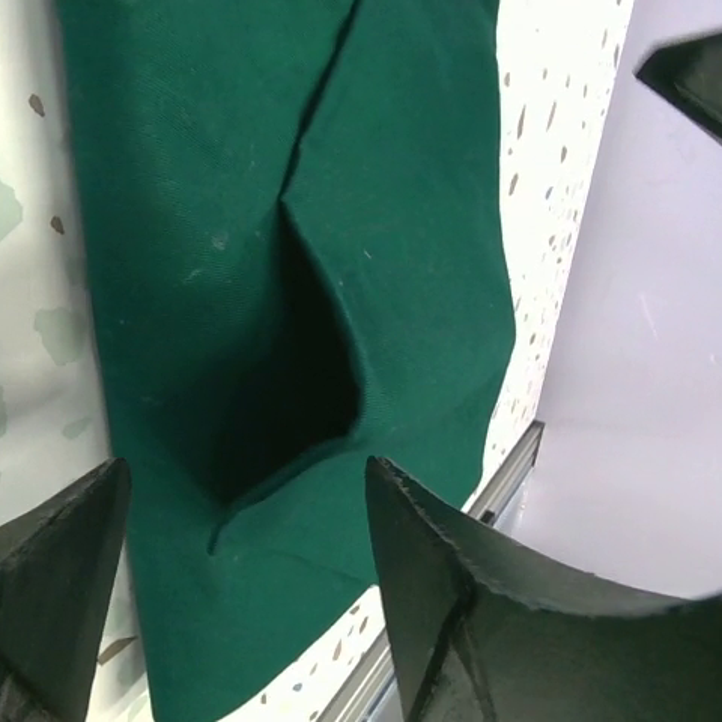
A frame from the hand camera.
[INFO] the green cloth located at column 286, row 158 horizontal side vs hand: right
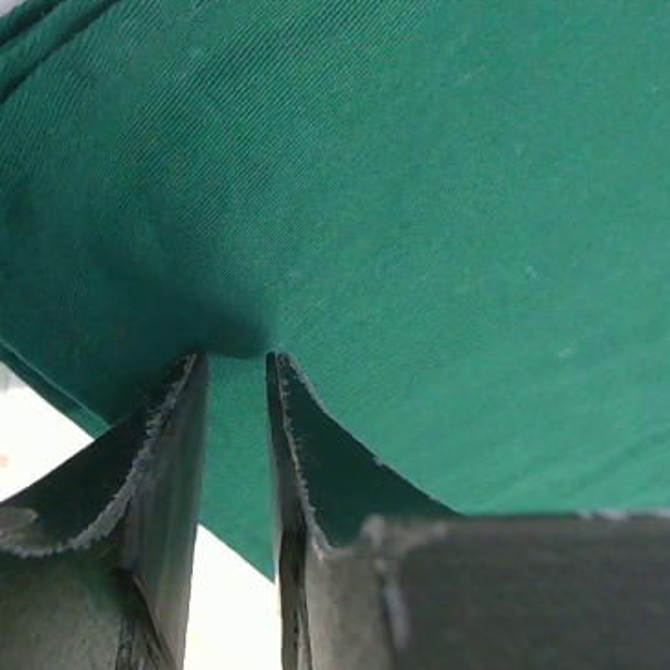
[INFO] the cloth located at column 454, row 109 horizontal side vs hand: right
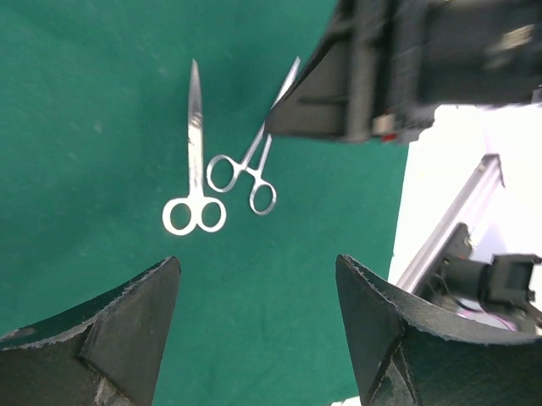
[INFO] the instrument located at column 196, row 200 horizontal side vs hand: left
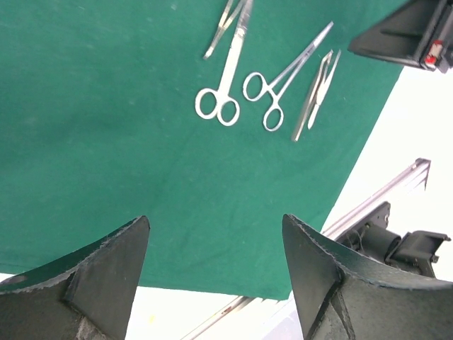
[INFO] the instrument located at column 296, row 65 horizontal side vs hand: right
